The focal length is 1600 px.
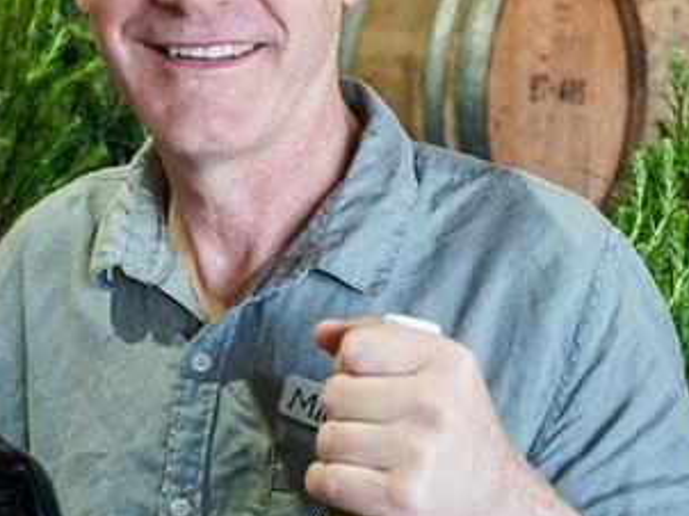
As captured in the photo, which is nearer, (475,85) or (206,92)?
(206,92)

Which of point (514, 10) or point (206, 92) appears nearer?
point (206, 92)

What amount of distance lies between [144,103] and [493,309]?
0.32m

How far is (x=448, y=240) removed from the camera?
4.10 ft

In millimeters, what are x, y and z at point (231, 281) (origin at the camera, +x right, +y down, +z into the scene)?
(-95, 20, 1341)

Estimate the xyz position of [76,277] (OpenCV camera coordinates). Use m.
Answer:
(-0.23, 0.02, 1.38)

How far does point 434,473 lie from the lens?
3.10ft

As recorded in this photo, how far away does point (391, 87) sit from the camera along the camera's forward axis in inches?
105

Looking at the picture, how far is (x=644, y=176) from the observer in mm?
1514

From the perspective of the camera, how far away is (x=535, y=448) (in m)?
1.17

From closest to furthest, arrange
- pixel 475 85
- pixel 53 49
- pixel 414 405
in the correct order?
pixel 414 405 → pixel 53 49 → pixel 475 85

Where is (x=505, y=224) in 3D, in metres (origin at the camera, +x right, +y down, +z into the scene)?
(0.12, -0.03, 1.23)

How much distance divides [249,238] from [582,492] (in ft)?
1.18

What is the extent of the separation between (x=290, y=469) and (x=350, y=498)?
0.27 m

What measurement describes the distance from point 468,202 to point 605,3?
175 cm

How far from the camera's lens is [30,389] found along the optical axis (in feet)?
4.48

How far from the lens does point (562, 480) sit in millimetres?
1154

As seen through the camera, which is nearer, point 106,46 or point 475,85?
point 106,46

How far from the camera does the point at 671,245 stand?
1.46m

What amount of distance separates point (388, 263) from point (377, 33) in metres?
1.51

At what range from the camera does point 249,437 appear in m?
1.24

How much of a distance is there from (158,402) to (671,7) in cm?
250

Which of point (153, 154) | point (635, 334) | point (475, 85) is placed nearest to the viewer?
point (635, 334)
